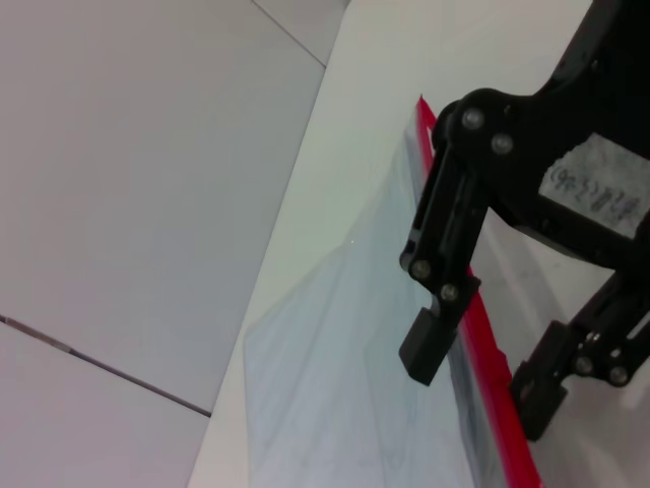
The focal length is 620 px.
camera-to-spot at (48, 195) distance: 345 mm.
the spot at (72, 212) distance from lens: 354 mm.
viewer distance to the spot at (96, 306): 358 mm.
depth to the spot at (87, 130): 369 mm.
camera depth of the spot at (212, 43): 455 mm.
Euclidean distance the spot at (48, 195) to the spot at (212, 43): 178 mm.
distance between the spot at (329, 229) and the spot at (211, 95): 132 mm.
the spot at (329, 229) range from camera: 424 mm.
